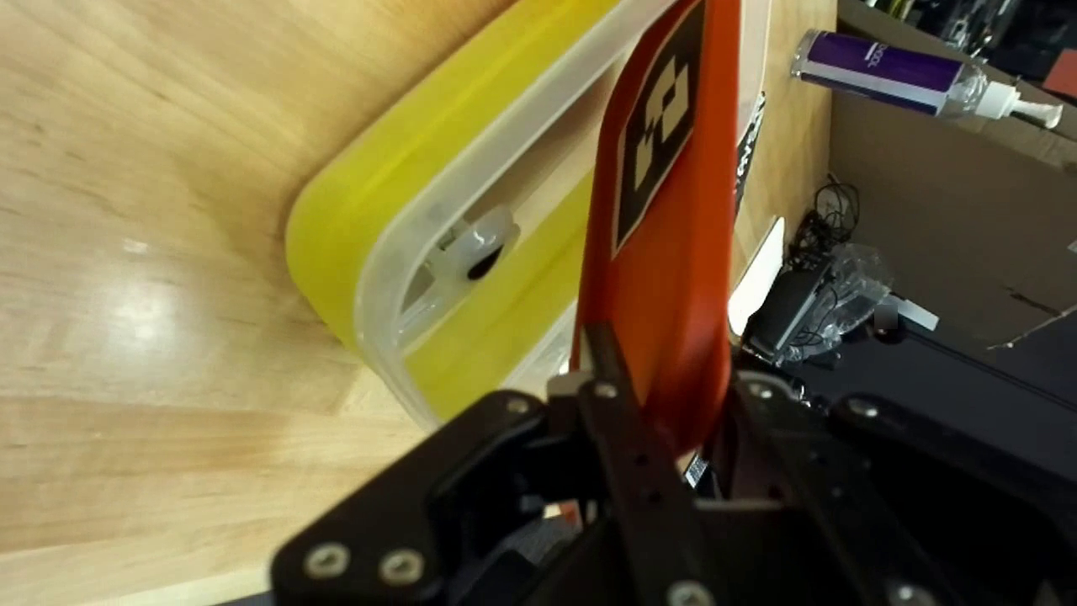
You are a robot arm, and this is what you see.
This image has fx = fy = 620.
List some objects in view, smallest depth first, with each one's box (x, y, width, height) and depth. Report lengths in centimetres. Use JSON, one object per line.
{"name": "clear plastic part", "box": [938, 65, 51, 54], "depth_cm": 49.2}
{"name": "cardboard box", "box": [830, 0, 247, 347], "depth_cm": 79.7}
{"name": "clear plastic part", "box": [777, 243, 117, 122], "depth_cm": 106.5}

